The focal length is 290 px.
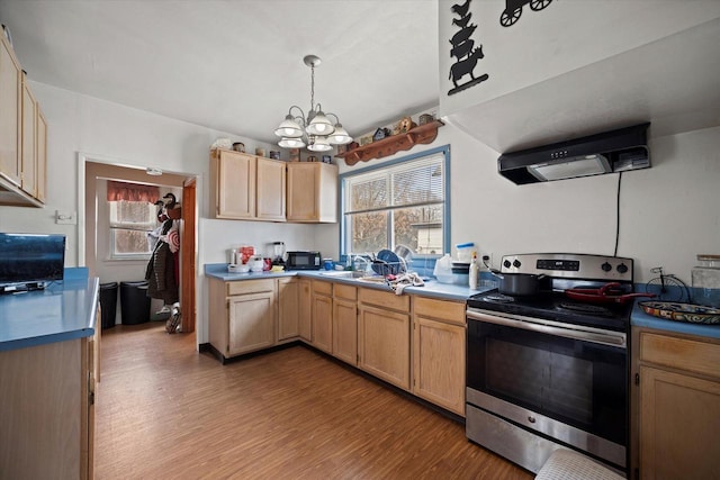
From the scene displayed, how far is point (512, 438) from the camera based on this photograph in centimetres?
159

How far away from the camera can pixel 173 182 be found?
4.46m

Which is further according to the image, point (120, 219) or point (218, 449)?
point (120, 219)

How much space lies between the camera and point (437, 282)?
2.51 metres

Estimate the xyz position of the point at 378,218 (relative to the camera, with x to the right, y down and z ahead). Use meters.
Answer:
(0.22, -0.25, 3.39)

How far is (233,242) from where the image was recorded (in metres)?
3.52

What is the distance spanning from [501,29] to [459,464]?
7.09 ft

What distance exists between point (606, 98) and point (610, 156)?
0.53 metres

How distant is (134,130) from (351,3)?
2.55 metres

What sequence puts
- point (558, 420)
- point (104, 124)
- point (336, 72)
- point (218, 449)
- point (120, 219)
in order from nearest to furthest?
1. point (558, 420)
2. point (218, 449)
3. point (336, 72)
4. point (104, 124)
5. point (120, 219)

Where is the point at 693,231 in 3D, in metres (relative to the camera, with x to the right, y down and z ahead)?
(1.82, -0.05, 1.58)

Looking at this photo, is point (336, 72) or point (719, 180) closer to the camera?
point (719, 180)

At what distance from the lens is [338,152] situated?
3.74m

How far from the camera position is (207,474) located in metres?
1.52

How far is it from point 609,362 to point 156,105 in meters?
3.88

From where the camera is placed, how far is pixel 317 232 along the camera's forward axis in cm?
414

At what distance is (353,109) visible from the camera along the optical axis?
2.87 metres

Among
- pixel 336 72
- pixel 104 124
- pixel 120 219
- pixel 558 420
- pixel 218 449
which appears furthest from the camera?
pixel 120 219

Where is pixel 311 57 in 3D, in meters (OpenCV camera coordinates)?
(-0.34, -1.28, 2.03)

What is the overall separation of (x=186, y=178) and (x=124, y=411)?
3.07 m

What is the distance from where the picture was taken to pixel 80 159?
2.60 meters

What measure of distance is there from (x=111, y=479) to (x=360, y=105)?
10.2 feet

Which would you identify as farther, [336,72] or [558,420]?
[336,72]
